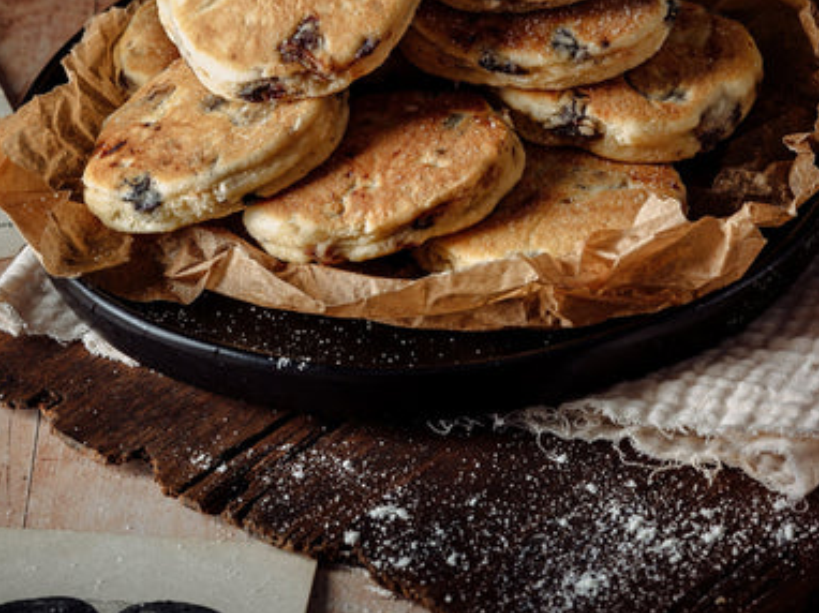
Q1. Measure the straight-line distance from the stack of welsh cakes at pixel (464, 9) to the brown parchment paper at pixel (483, 290).
A1. 76 mm.

Q2. What is the distance between the camera and the black cast iron pan?
A2. 565 mm.

